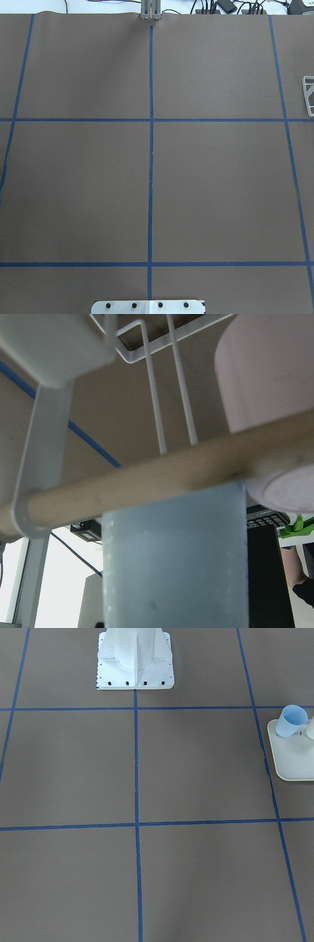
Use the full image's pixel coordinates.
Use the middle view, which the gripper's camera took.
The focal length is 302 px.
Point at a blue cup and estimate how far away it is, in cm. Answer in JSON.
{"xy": [171, 555], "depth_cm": 9.9}
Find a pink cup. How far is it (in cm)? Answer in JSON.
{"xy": [290, 373], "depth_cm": 12.1}
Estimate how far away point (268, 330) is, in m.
0.13
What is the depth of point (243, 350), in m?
0.14
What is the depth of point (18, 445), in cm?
35.7
